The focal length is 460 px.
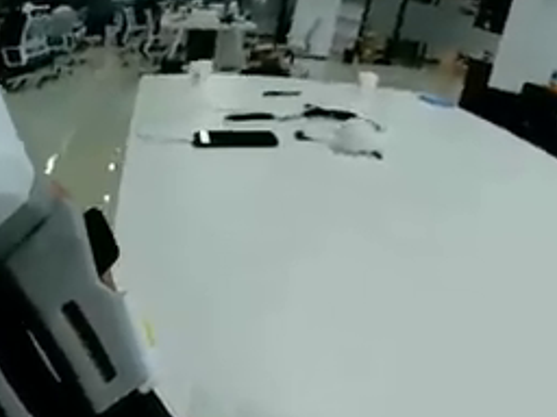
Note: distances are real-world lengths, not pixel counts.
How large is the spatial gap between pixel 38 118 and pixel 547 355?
14.562 feet

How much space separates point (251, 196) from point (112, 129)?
3.334 metres

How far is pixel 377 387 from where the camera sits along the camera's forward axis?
356 mm

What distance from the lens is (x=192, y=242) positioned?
0.547m

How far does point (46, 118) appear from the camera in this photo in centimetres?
384.3

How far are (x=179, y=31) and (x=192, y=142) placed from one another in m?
4.353

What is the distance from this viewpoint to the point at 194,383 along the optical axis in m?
0.348

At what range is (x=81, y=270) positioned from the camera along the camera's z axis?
0.132 metres

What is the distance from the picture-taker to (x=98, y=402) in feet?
0.424

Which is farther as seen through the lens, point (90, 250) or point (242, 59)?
point (242, 59)

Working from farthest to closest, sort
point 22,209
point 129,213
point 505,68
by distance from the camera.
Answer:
point 505,68 > point 129,213 > point 22,209

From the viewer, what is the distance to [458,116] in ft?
4.958

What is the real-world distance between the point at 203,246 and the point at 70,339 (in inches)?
16.11

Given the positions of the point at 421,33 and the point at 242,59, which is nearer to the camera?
the point at 242,59

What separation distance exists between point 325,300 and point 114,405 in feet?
1.150

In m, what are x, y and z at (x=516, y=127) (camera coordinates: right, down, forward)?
(1.374, -0.529, 2.436)

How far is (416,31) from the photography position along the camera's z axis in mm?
5723

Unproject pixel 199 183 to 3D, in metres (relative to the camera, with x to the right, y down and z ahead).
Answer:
(-0.123, -0.040, 0.702)

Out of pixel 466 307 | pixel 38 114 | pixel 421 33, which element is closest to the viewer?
pixel 466 307

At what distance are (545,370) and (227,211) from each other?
17.39 inches

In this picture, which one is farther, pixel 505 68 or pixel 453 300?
pixel 505 68

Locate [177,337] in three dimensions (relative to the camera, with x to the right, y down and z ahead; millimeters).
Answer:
(-95, 111, 395)

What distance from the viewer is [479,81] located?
3.066 meters
